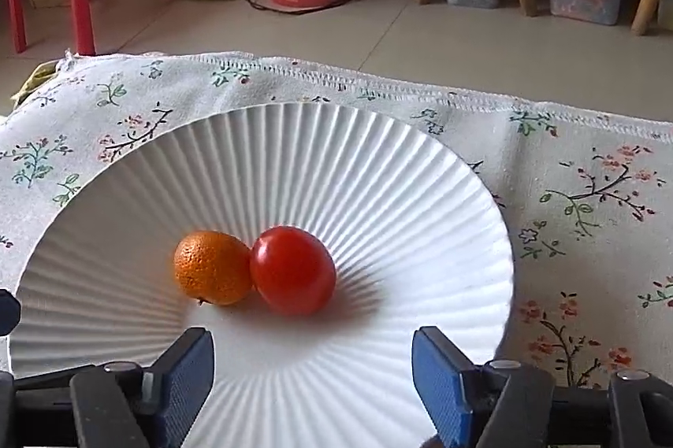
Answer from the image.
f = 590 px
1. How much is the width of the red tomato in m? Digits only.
0.034
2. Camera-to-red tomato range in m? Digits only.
0.231
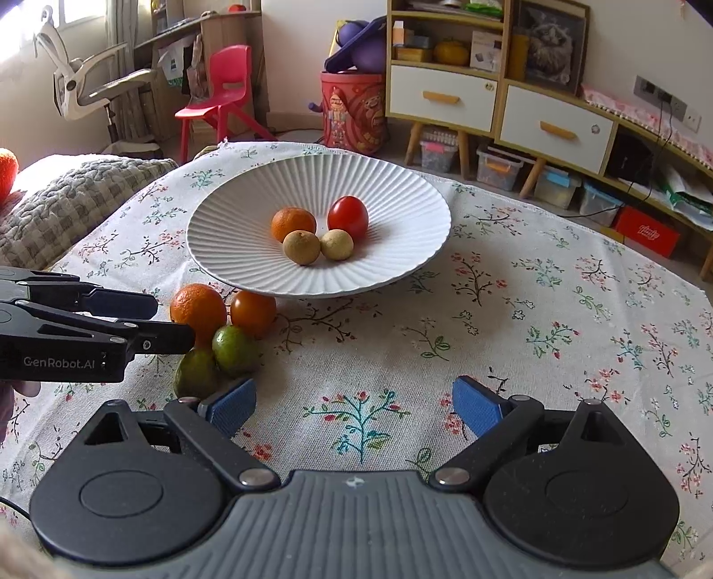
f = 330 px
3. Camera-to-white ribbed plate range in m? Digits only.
0.245
